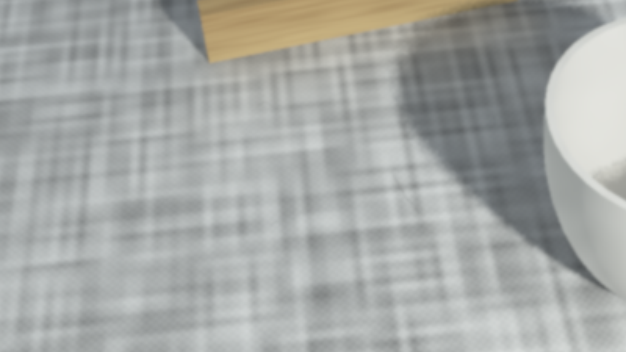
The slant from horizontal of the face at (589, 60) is 88°.
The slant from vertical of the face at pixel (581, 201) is 3°.
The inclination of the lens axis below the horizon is 51°.
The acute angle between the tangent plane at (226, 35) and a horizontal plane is 90°.
